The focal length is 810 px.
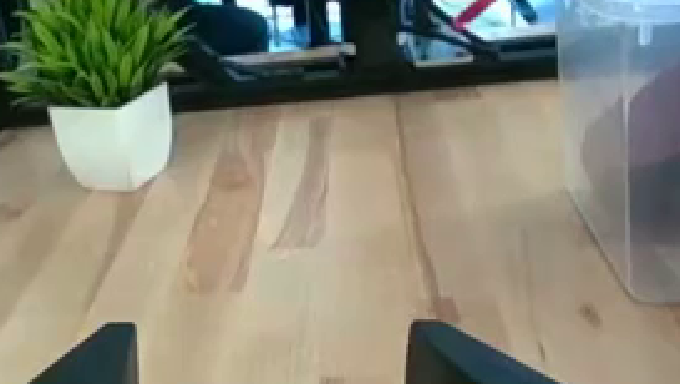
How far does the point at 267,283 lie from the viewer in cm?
45.3

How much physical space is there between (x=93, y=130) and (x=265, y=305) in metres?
0.219

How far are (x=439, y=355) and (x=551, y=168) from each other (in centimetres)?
49.2

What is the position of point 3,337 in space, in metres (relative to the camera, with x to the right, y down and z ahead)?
(-0.182, 0.079, 0.414)

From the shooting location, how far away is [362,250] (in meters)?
0.480

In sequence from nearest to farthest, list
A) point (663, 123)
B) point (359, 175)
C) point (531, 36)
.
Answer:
point (663, 123) < point (359, 175) < point (531, 36)

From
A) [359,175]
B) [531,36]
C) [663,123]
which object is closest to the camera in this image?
[663,123]

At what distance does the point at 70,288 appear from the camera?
46.0 centimetres

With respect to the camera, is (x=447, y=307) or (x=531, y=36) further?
(x=531, y=36)

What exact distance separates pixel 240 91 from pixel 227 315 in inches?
14.53

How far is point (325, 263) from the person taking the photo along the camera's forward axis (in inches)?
18.50

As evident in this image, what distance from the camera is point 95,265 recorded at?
48.5cm

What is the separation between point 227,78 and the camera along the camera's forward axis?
0.757m

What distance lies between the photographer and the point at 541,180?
0.550 metres

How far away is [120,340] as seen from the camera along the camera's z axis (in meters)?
0.095

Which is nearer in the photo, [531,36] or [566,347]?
[566,347]

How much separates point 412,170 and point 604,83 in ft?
0.650

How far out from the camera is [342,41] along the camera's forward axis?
740mm

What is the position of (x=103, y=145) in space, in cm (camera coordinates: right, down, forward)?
(-17.2, -3.4, 57.1)

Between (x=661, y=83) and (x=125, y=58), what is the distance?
0.343 meters

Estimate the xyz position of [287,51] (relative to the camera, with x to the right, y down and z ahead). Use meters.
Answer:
(-0.052, -0.133, 0.779)

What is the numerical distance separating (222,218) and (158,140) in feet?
0.361

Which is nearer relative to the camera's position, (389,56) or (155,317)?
(155,317)
